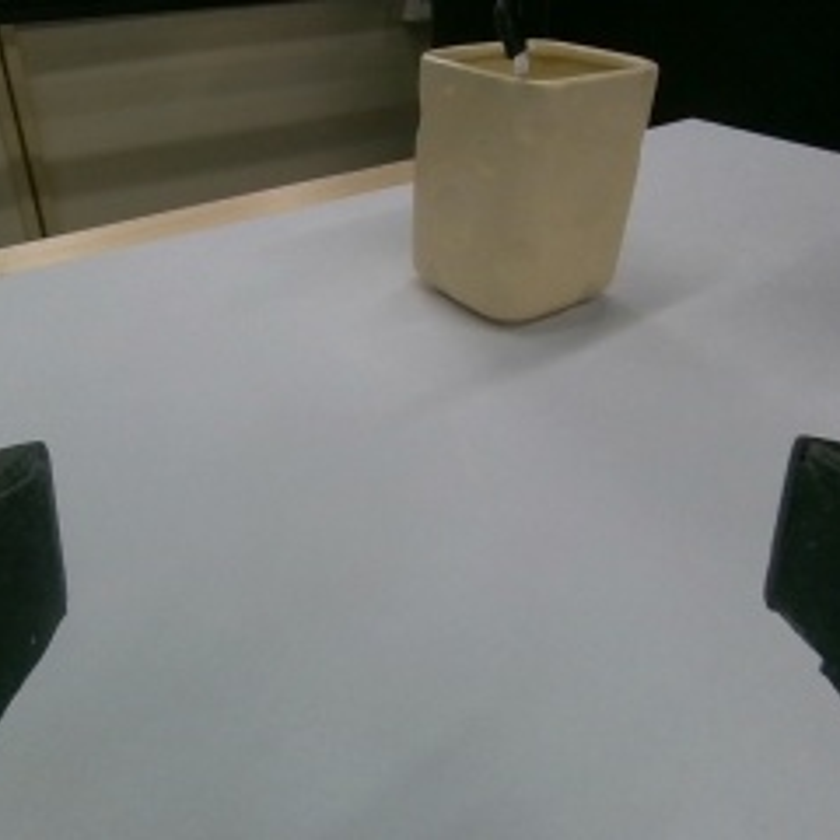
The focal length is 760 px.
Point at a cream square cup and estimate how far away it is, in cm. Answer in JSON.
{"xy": [526, 141], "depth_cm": 30.1}
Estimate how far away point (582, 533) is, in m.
0.24
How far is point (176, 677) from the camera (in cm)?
19.9
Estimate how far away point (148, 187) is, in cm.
157.7
